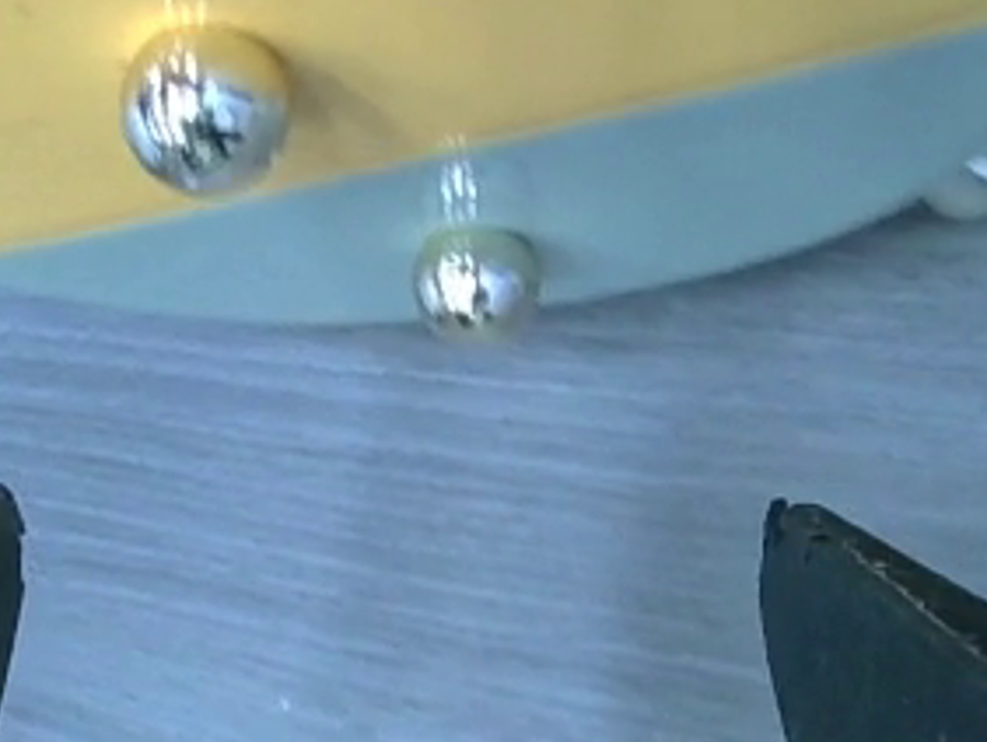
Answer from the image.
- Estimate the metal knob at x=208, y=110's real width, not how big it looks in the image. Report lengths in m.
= 0.021
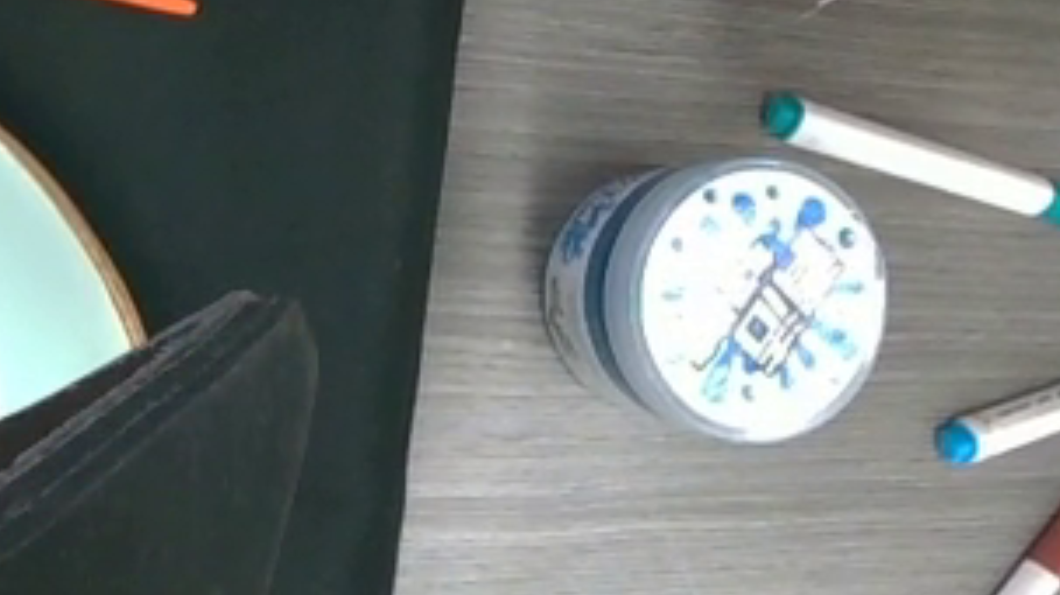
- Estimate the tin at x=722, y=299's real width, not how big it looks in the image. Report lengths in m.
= 0.061
